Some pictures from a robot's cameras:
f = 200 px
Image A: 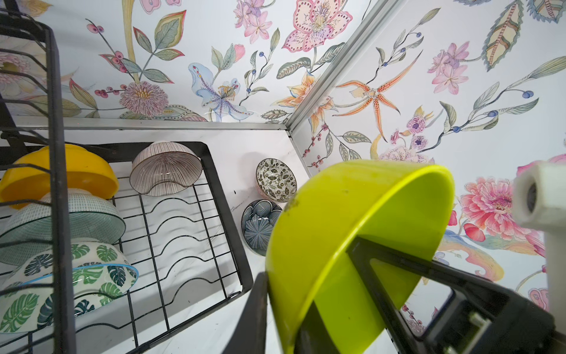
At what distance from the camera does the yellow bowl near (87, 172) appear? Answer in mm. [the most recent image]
256 mm

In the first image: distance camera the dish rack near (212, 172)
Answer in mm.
412 mm

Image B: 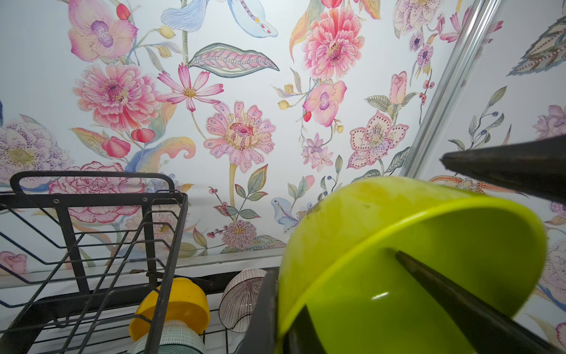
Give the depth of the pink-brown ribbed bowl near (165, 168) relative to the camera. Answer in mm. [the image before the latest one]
383 mm

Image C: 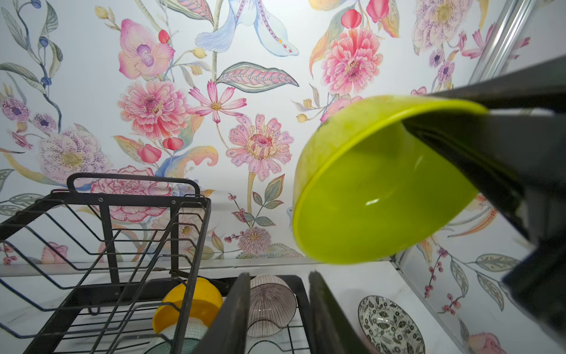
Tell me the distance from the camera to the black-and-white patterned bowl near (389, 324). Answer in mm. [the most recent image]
419 mm

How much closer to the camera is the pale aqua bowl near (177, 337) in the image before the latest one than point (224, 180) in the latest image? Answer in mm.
225 mm

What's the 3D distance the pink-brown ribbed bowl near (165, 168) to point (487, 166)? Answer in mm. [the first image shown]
639 mm

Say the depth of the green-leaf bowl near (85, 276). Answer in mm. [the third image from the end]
270 mm

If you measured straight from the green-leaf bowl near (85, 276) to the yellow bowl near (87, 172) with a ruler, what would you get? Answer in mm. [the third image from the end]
134 mm

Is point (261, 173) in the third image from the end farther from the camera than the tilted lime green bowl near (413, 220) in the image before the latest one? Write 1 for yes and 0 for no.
1

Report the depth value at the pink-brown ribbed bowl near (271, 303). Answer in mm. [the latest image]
400 mm

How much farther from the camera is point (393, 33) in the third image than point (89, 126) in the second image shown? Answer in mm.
58 mm

